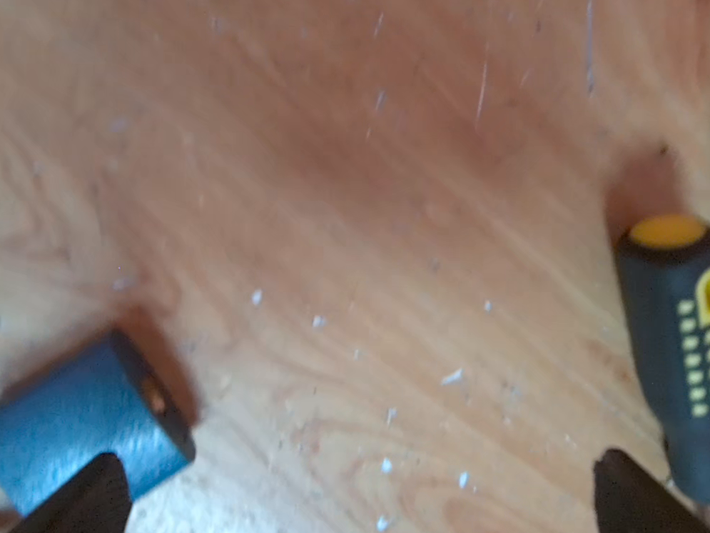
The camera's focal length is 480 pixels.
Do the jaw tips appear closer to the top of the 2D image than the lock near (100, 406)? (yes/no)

No

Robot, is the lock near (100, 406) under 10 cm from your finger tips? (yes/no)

Yes

